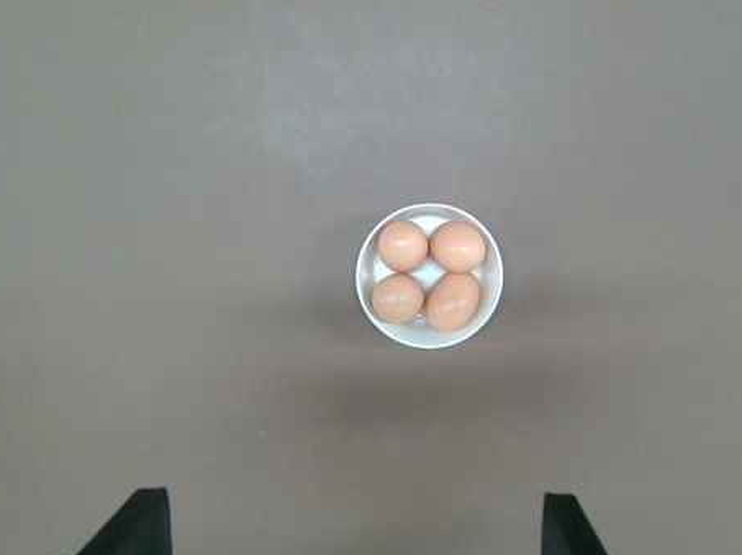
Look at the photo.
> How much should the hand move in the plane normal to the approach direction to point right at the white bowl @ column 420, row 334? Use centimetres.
2.8 centimetres right, then 3.3 centimetres down.
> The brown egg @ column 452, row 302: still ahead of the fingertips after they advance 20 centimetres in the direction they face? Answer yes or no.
Yes.
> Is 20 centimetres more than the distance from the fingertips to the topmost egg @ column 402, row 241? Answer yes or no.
No.
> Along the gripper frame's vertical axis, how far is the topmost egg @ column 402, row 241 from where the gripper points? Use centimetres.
4.7 centimetres up.
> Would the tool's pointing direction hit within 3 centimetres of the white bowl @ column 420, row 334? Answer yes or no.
No.
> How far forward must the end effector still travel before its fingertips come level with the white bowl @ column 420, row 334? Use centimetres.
36.9 centimetres.
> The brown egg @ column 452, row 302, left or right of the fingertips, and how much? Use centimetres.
5.4 centimetres right.
